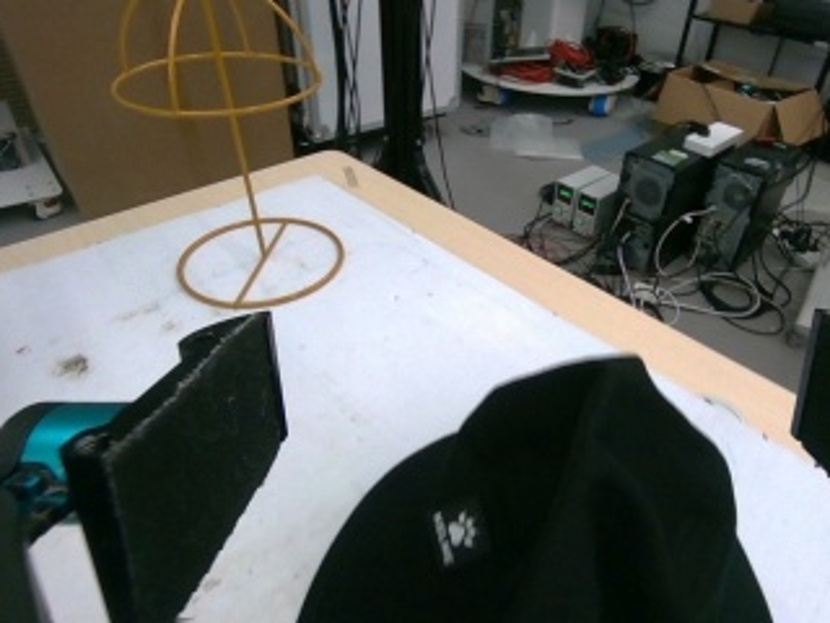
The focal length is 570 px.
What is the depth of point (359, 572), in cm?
31.2
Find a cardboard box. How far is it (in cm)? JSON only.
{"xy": [717, 92], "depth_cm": 238.3}
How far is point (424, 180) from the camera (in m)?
1.643
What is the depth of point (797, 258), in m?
1.858
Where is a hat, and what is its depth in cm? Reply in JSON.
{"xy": [556, 517], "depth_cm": 20.0}
